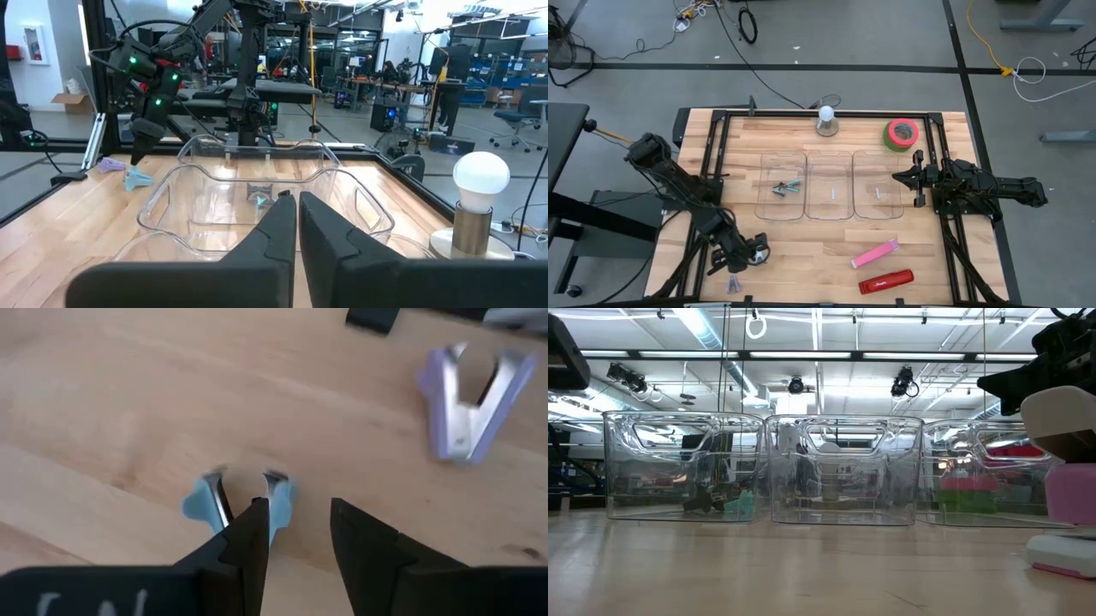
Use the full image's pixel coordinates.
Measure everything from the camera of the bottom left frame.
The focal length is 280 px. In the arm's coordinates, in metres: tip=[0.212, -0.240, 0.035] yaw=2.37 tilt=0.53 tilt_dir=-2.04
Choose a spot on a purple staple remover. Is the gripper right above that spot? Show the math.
Purple staple remover: pixel (461, 432)
Spot straight below the gripper: (308, 512)
Error right in the picture ≈ 0.075 m
Error up in the picture ≈ 0.037 m
Picture right, in the arm's axes = (cos(yaw), sin(yaw)) = (cos(2.37), sin(2.37)) = (-0.717, 0.697)
Picture up, in the arm's axes = (-sin(yaw), cos(yaw)) = (-0.697, -0.717)
Move = error right * picture right + error up * picture up = 0.075 * (-0.717, 0.697) + 0.037 * (-0.697, -0.717) = (-0.080, 0.026) m
New position = tip + move = (0.212, -0.240) + (-0.080, 0.026) = (0.132, -0.214) m
Distance to move = sqrt((-0.080)^2 + 0.026^2) = 0.084 m
Lined up (within 0.02 m)? 0.084 >= 0.02, so no
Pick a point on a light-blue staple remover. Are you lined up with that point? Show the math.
Light-blue staple remover: pixel (205, 504)
Spot straight below the gripper: (308, 512)
Error right in the picture ≈ -0.047 m
Error up in the picture ≈ 0.004 m
Picture right, in the arm's axes = (cos(yaw), sin(yaw)) = (cos(2.37), sin(2.37)) = (-0.717, 0.697)
Picture up, in the arm's axes = (-sin(yaw), cos(yaw)) = (-0.697, -0.717)
Move = error right * picture right + error up * picture up = -0.047 * (-0.717, 0.697) + 0.004 * (-0.697, -0.717) = (0.031, -0.036) m
New position = tip + move = (0.212, -0.240) + (0.031, -0.036) = (0.243, -0.276) m
Distance to move = sqrt(0.031^2 + (-0.036)^2) = 0.048 m
Lined up (within 0.02 m)? 0.048 >= 0.02, so no
